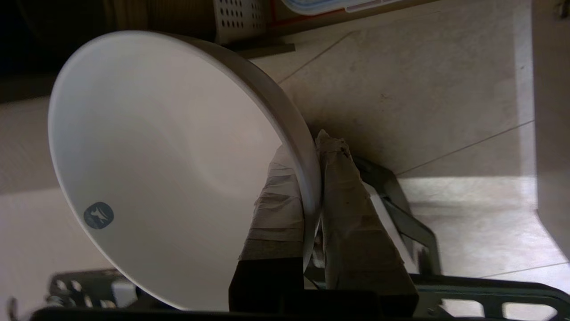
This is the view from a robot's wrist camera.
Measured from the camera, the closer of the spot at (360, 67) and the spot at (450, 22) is the spot at (450, 22).
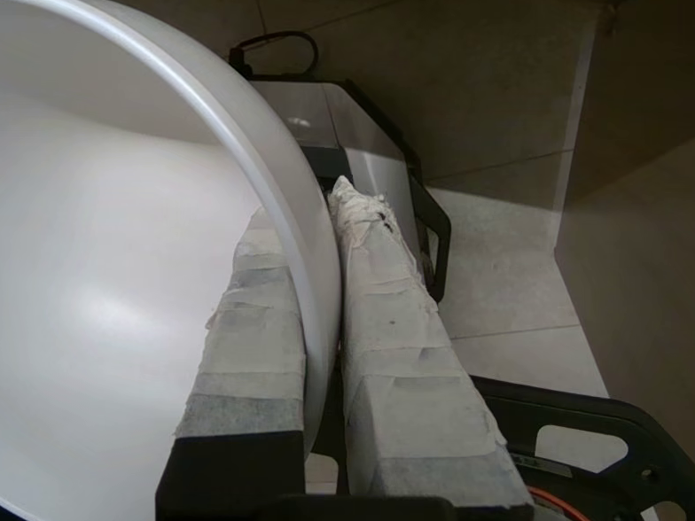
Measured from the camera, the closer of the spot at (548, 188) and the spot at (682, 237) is the spot at (682, 237).
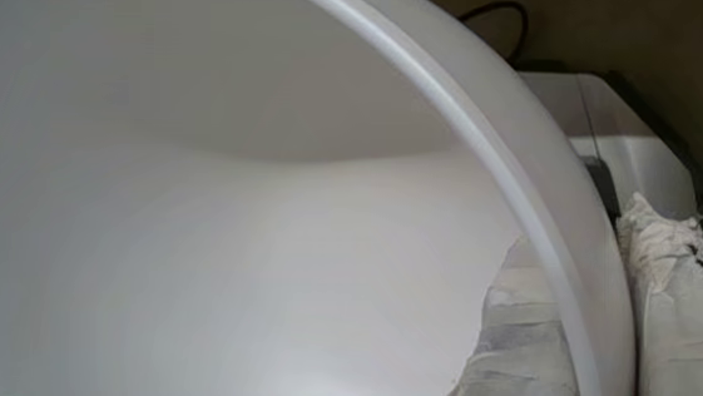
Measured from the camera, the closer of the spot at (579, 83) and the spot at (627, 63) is the spot at (579, 83).
